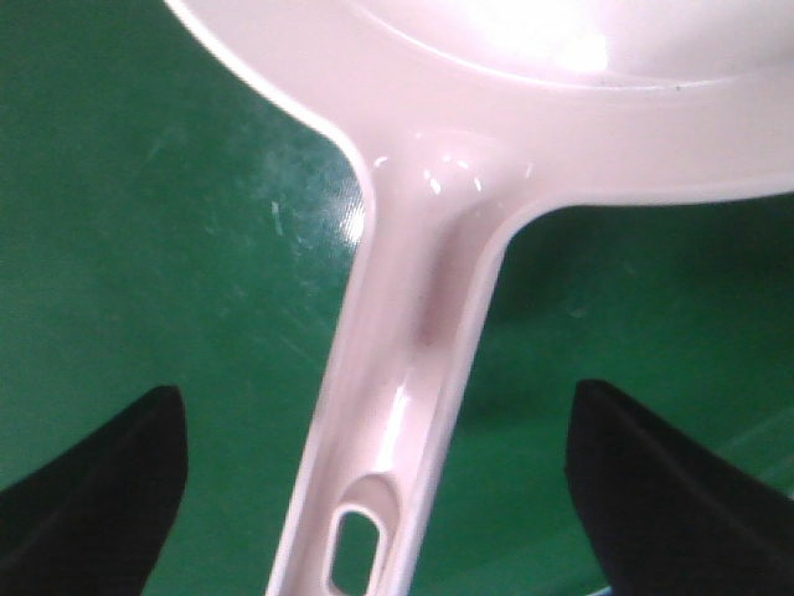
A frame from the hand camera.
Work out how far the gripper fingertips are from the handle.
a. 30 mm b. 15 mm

a

